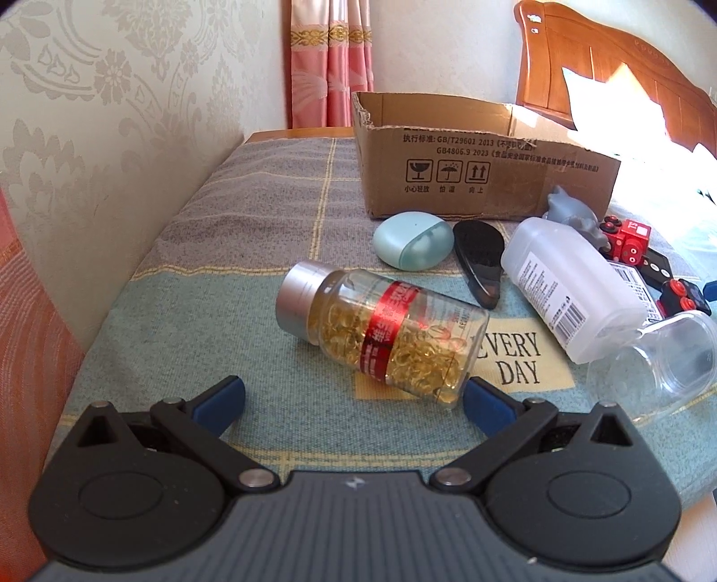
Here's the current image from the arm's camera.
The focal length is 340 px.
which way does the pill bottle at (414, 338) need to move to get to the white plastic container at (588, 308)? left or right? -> right
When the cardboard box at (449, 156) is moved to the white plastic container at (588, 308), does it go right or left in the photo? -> right
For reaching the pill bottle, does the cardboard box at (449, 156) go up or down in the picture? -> down
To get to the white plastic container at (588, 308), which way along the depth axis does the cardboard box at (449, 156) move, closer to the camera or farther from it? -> closer
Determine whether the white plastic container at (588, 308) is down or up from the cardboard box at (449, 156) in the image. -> down
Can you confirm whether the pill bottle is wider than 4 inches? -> No.
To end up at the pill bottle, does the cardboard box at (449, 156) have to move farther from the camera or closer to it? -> closer
